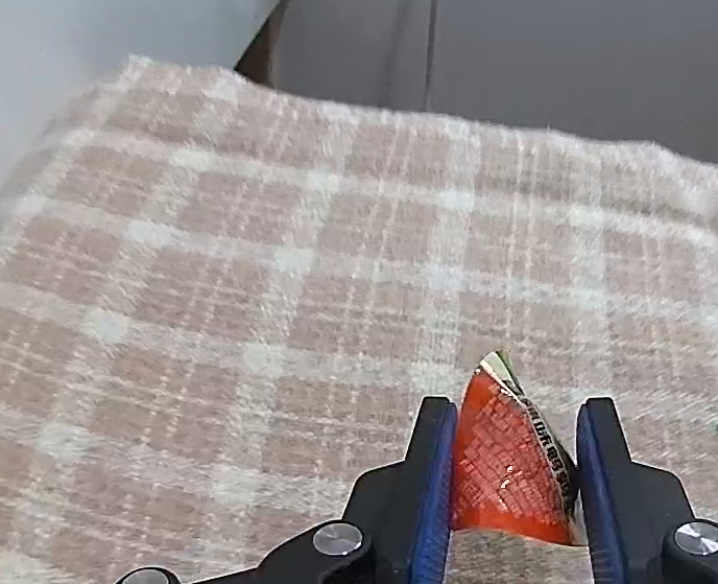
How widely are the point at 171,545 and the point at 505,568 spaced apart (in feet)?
0.27

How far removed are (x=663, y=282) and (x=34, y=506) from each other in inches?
8.30

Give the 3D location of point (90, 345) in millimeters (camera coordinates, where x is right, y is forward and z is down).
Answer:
(-81, 180, 16)

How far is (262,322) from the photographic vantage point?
0.19 m

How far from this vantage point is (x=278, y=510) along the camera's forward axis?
6.08 inches

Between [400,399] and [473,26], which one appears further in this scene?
[473,26]

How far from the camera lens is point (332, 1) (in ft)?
2.10

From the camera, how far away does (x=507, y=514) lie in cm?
10.2

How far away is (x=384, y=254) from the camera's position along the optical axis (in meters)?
0.21

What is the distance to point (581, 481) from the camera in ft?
0.34

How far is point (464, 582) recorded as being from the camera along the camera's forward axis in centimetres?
14.3

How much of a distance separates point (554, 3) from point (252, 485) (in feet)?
1.96

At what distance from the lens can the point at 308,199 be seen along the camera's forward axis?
0.731ft

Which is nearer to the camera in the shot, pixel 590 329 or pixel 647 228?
pixel 590 329

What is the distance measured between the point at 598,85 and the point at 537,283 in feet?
1.77

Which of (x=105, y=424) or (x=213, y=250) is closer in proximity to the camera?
(x=105, y=424)

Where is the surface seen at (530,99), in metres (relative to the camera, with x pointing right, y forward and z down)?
(0.188, 0.681, -0.217)
